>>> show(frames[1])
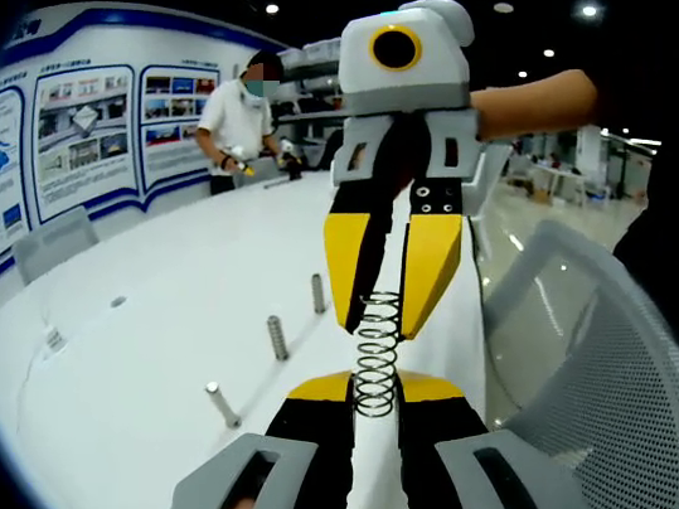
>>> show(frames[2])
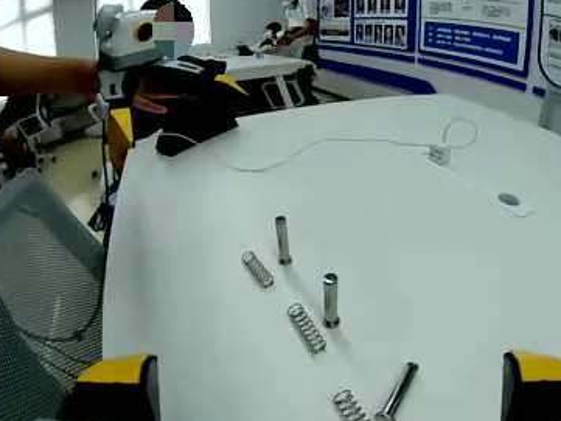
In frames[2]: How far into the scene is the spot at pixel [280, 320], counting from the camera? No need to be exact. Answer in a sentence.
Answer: The depth of the spot at pixel [280, 320] is 30 cm.
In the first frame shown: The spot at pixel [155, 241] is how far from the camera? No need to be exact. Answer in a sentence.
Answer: The spot at pixel [155, 241] has a depth from the camera of 67 cm.
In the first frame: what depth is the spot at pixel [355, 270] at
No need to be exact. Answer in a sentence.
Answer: The depth of the spot at pixel [355, 270] is 10 cm.
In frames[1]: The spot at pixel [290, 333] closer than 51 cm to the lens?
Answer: Yes.
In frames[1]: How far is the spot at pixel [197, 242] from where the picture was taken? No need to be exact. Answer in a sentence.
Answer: The spot at pixel [197, 242] has a depth from the camera of 65 cm.
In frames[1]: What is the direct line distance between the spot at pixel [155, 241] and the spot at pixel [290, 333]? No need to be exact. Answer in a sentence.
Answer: The 3D distance between the spot at pixel [155, 241] and the spot at pixel [290, 333] comes to 62 cm.
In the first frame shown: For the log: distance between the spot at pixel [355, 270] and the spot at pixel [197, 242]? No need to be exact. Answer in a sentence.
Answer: The straight-line distance between the spot at pixel [355, 270] and the spot at pixel [197, 242] is 67 cm.
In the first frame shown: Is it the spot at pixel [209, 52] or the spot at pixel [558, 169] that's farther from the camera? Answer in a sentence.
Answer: Of the pair the spot at pixel [209, 52] and the spot at pixel [558, 169], the one farther out is the spot at pixel [558, 169].
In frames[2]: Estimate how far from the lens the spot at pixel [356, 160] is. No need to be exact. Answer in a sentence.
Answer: The distance from the camera to the spot at pixel [356, 160] is 60 cm.
